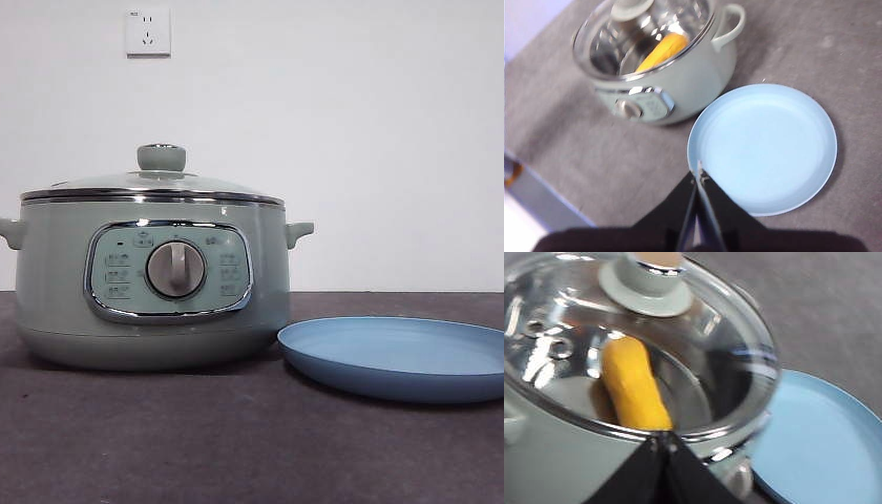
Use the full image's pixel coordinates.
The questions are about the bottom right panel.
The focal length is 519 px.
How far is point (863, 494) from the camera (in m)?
0.51
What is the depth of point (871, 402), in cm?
64.2
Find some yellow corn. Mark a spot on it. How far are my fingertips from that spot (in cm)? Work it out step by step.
Where the fingertips would meet: pixel (662, 448), depth ~ 13.3 cm
Yellow corn: pixel (635, 386), depth ~ 42.0 cm
Forward = object depth - fingertip depth = 42.0 - 13.3 = 28.7 cm
Right of the fingertips ~ -2.2 cm
Down from the fingertips ~ 0.8 cm
Distance = sqrt(forward**2 + right**2 + down**2) = sqrt(28.7**2 + (-2.2)**2 + 0.8**2) = 28.8 cm
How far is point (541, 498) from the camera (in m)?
0.34
